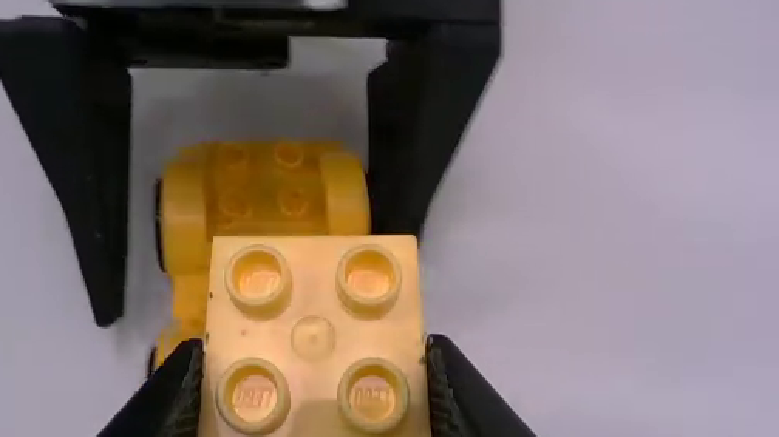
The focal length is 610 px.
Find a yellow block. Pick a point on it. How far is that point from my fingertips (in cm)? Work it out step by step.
Where the fingertips would meet: at (318, 372), depth ≈ 9.5 cm
Yellow block: at (314, 420), depth ≈ 8.2 cm
Ahead = object depth − fingertip depth = 8.2 − 9.5 = -1.3 cm
Right of the fingertips ≈ -0.1 cm
Down from the fingertips ≈ 0.2 cm
Straight-line distance = √(ahead² + right² + down²) = √((-1.3)² + (-0.1)² + 0.2²) = 1.3 cm
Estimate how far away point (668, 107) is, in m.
0.23
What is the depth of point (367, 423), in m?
0.08
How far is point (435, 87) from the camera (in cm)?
14.2
